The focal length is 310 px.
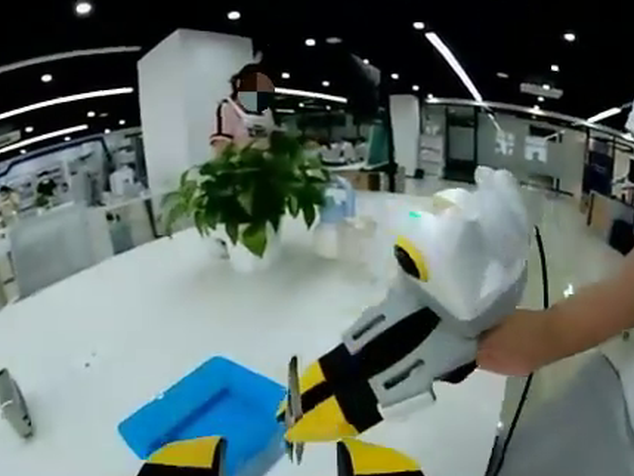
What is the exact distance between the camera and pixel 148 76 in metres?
2.687

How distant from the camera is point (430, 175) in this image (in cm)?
567.5

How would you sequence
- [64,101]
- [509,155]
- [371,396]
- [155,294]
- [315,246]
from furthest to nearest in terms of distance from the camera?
[509,155] → [64,101] → [315,246] → [155,294] → [371,396]

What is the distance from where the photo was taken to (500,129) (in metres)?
4.611

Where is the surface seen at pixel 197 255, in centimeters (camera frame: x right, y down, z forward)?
(-36.0, 4.6, 89.4)

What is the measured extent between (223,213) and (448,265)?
58.8cm

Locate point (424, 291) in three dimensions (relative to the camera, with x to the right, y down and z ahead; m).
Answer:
(0.061, 0.028, 0.165)

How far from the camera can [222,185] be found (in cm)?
63.8

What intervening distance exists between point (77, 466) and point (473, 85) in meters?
5.629

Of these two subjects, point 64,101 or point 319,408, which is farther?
point 64,101

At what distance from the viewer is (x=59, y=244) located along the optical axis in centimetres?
118.3

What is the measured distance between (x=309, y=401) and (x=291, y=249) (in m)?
0.704

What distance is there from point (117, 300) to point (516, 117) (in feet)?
19.362

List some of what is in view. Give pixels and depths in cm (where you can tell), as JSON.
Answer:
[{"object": "person", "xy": [246, 113]}, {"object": "potted plant", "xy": [246, 192], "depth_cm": 60.4}]

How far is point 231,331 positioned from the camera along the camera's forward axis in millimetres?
510

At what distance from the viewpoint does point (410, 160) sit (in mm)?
5617

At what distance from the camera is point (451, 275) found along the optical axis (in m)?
0.140

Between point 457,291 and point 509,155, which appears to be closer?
point 457,291
